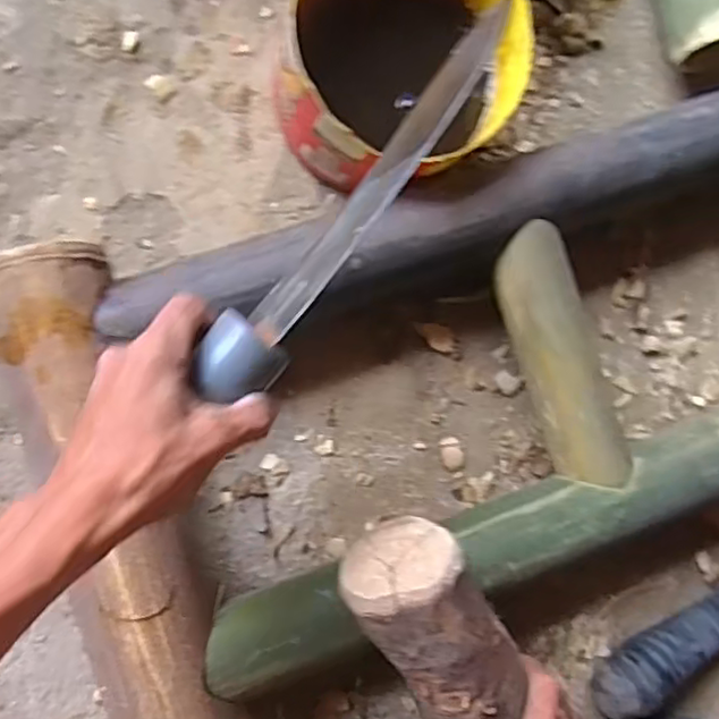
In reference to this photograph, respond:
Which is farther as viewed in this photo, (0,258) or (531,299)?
(531,299)

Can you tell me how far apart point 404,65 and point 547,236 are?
0.14 metres

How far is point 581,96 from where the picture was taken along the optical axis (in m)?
0.59

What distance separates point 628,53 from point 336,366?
0.34 metres

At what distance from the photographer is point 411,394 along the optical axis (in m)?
0.55

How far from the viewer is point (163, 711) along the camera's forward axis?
1.359ft

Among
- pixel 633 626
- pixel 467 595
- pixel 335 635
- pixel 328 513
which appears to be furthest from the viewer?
pixel 633 626

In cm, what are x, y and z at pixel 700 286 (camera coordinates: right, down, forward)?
(27.1, -5.8, 61.3)

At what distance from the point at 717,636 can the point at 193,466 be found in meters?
0.45

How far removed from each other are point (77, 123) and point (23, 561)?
33.1cm

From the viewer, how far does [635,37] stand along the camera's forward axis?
0.60 metres

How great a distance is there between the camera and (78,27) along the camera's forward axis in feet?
1.60

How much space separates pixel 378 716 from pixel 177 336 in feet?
1.15

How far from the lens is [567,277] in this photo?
51.3 centimetres

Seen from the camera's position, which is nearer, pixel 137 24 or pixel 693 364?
pixel 137 24

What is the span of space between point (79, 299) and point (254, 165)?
169 mm

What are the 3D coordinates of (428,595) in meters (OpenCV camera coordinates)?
(0.034, 0.121, 0.373)

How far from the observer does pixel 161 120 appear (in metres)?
0.50

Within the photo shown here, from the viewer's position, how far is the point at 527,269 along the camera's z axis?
50.2 cm

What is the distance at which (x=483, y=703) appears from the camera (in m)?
0.41

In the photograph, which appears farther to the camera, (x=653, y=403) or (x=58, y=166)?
(x=653, y=403)

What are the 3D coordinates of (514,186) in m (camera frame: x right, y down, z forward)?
(0.100, -0.112, 0.494)

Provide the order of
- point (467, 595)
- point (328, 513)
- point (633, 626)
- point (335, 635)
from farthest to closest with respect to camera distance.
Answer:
point (633, 626), point (328, 513), point (335, 635), point (467, 595)
